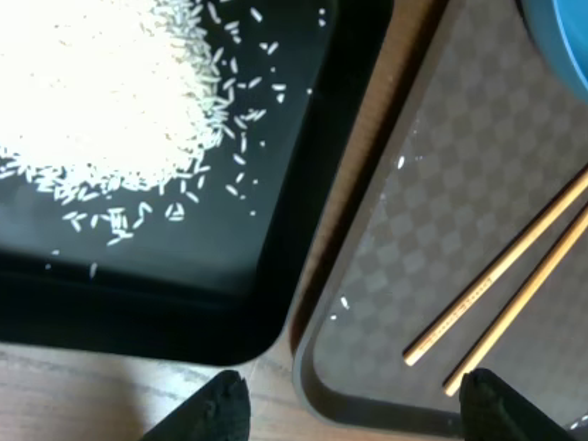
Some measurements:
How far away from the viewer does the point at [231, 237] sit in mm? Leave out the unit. 234
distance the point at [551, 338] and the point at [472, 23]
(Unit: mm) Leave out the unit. 222
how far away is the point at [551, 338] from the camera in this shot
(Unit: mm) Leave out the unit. 307
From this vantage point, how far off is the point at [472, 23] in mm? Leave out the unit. 227
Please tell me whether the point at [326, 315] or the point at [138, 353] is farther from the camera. point at [326, 315]
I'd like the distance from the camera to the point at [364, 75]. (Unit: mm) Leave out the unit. 189
